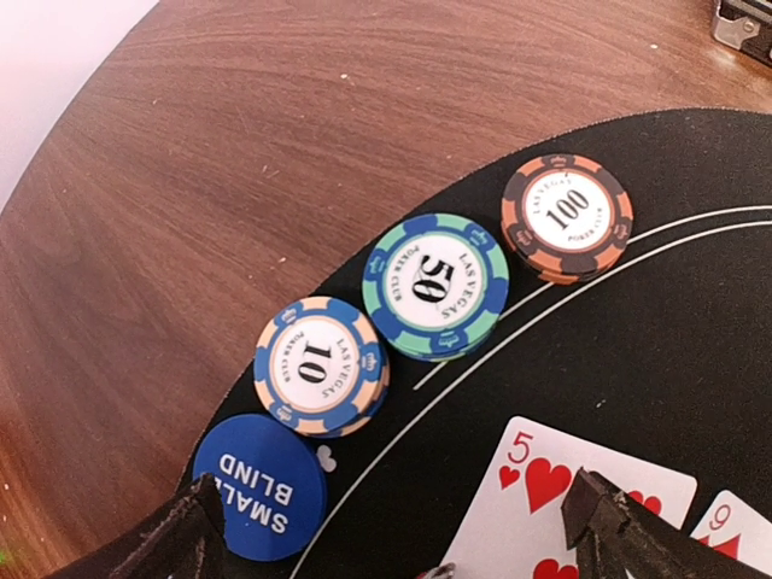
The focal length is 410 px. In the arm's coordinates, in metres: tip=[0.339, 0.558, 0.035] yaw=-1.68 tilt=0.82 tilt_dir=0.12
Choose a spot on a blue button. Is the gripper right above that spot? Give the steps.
Blue button: pixel (269, 477)
Spot straight below the gripper: (410, 498)
Gap right in the picture: about -0.043 m
Gap up in the picture: about 0.004 m
Picture right, in the arm's axes = (cos(yaw), sin(yaw)) = (cos(-1.68), sin(-1.68)) = (-0.109, -0.994)
Picture up, in the arm's axes = (-sin(yaw), cos(yaw)) = (0.994, -0.109)
Move = gap right * picture right + gap up * picture up = -0.043 * (-0.109, -0.994) + 0.004 * (0.994, -0.109) = (0.009, 0.042) m
New position = tip + move = (0.339, 0.558) + (0.009, 0.042) = (0.348, 0.600) m
Distance to move = sqrt(0.009^2 + 0.042^2) = 0.043 m
Lined up (within 0.02 m)? 0.043 >= 0.02, so no
